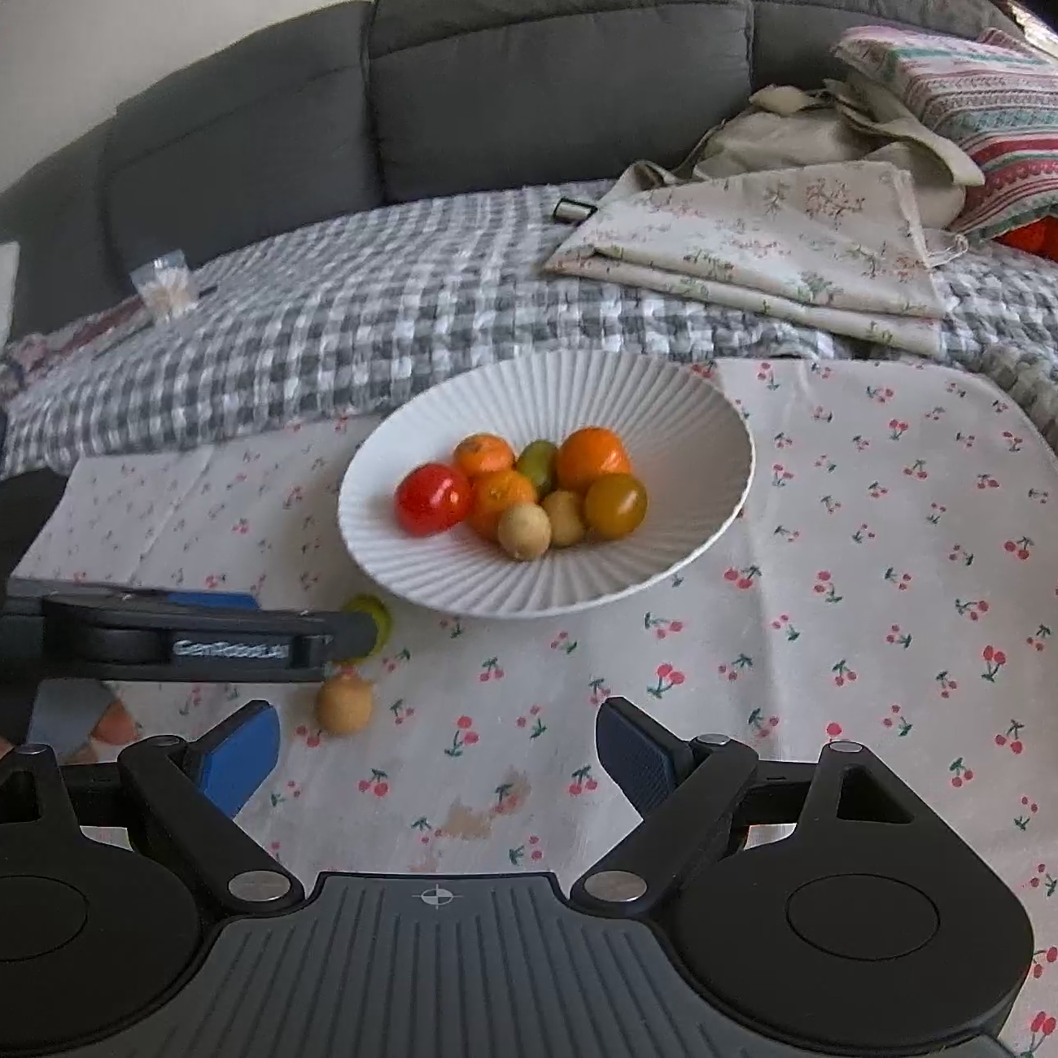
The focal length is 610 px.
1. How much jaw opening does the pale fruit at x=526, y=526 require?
25mm
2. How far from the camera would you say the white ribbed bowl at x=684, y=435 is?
Roughly 302mm.
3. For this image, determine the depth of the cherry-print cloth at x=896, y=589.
The camera is 222mm from the cherry-print cloth at x=896, y=589.
